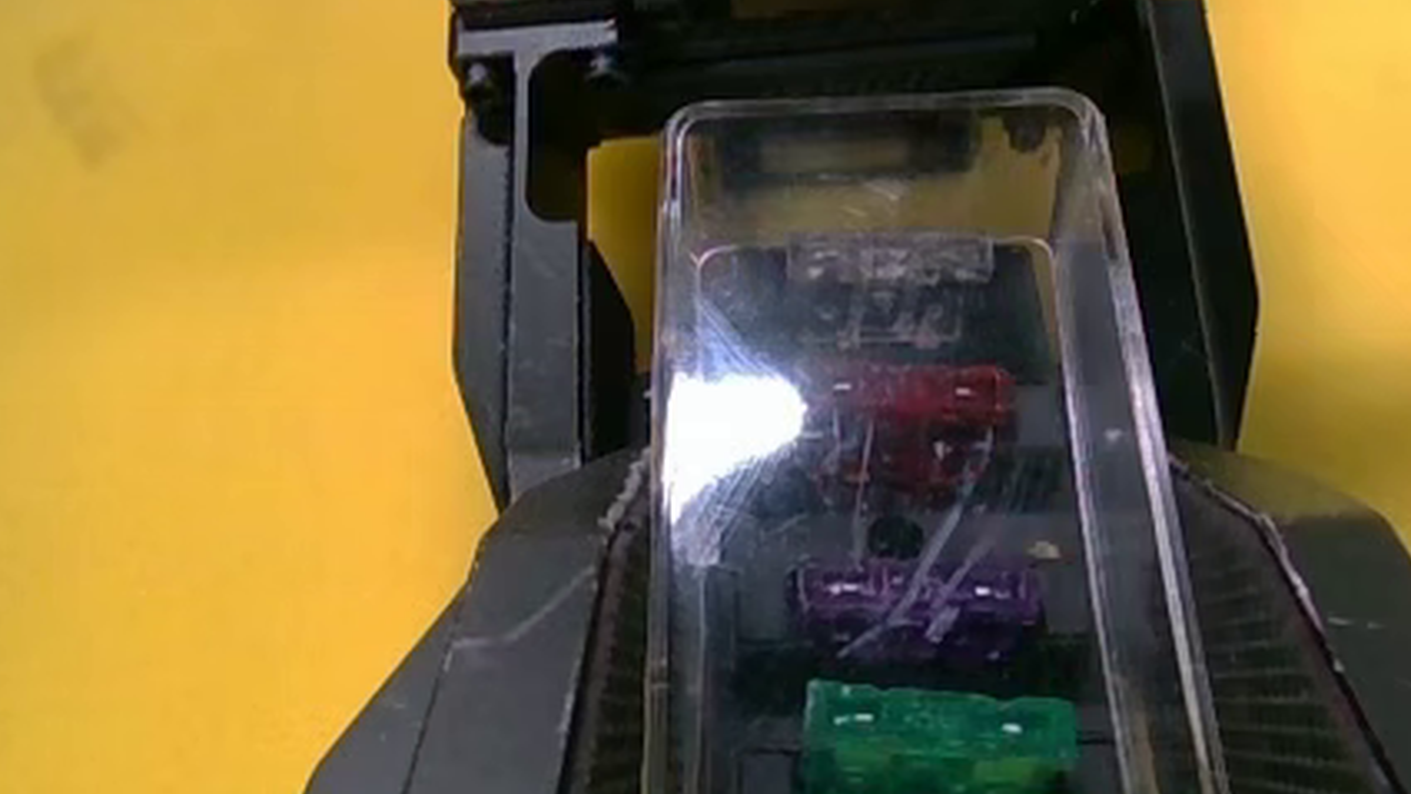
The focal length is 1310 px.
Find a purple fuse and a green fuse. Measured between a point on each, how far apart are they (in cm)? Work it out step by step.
Purple fuse: at (861, 609), depth: about 9.3 cm
Green fuse: at (884, 749), depth: about 8.3 cm
Gap in the image plane: about 0.7 cm
Depth gap = 9.3 - 8.3 = 1.0 cm
Distance = sqrt(gap in the image plane^2 + depth gap^2) = sqrt(0.7^2 + 1.0^2) = 1.2 cm
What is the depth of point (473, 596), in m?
0.076
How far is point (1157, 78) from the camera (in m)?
0.131
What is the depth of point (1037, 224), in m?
0.113
